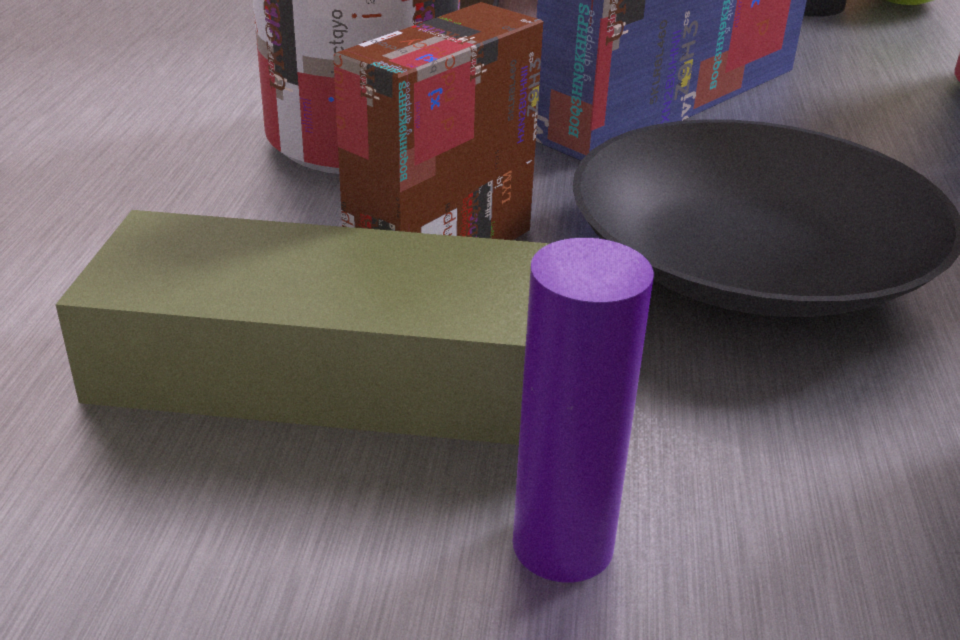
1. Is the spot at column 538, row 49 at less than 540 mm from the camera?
yes
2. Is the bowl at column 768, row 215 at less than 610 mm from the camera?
yes
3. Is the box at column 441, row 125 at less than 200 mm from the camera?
no
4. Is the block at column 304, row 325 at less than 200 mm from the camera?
no
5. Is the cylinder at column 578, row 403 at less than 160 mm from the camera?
no
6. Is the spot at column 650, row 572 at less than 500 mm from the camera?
yes
